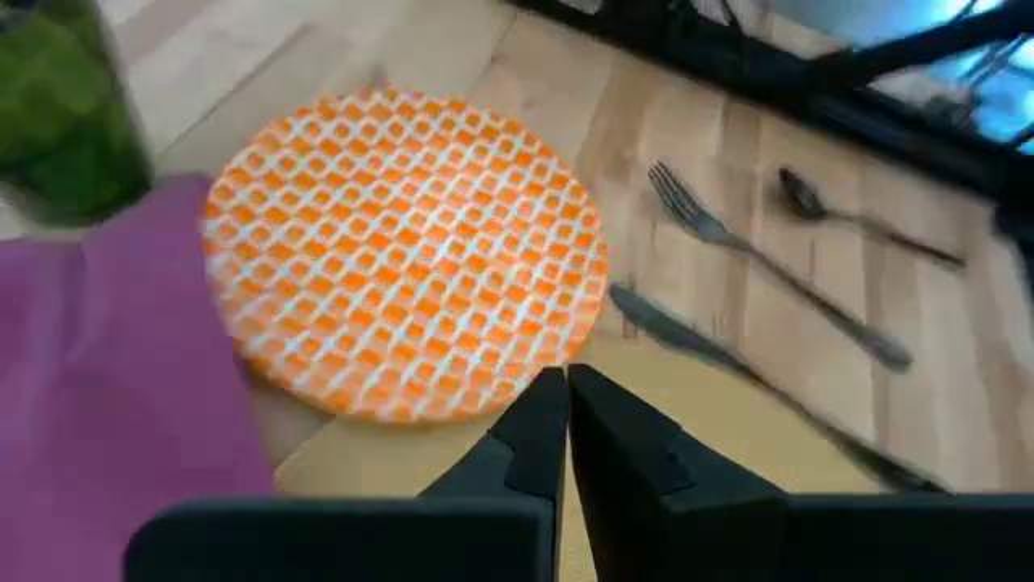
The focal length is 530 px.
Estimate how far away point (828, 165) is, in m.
0.428
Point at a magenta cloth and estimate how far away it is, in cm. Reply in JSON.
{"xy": [131, 434], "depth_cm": 20.6}
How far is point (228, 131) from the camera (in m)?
0.309
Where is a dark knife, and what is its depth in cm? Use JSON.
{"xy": [680, 338], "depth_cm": 30.5}
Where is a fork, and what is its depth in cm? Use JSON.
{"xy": [698, 220], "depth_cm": 35.9}
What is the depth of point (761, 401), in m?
0.295
